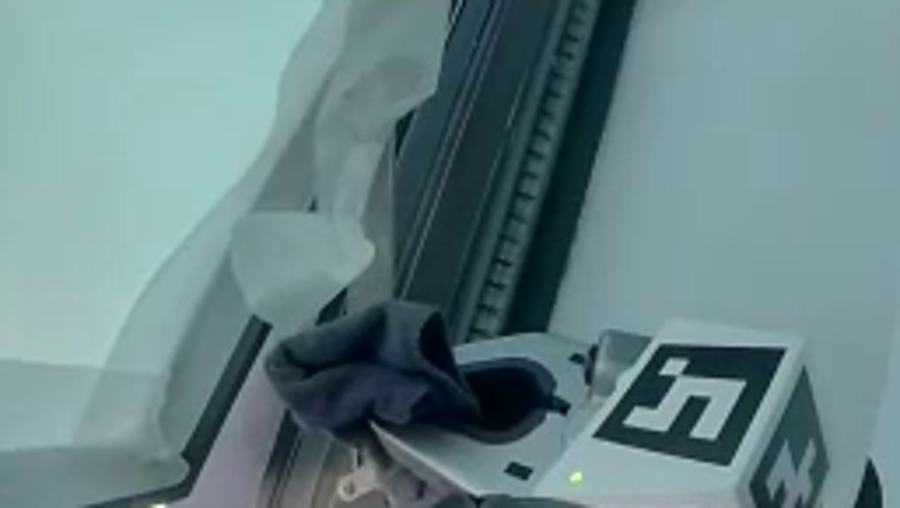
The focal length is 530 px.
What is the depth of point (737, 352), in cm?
16.2
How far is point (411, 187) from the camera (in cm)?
37.2
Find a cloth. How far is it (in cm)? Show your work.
Location: (365, 366)
Opposite edges: (287, 409), (450, 355)
Size in pixels = √((450 − 287)² + (409 − 355)²) = 172 px
Actual size ≈ 7.9 cm
Depth = focal length × actual size / size in pixels = 530 × 7.9 / 172 = 24.3 cm
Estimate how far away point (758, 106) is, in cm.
38.5
